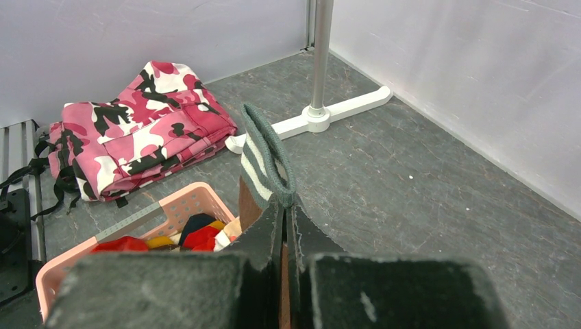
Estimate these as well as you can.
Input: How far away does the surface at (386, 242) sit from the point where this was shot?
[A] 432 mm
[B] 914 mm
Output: A
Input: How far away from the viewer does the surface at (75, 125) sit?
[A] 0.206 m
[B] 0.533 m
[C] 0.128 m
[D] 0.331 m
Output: B
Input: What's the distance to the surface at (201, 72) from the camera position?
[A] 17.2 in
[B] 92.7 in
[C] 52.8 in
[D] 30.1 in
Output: D
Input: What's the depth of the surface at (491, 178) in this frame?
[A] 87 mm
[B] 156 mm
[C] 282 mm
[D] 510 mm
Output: D
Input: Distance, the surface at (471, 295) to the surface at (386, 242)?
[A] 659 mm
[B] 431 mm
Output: B
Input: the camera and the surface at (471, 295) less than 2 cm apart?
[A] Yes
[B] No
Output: B
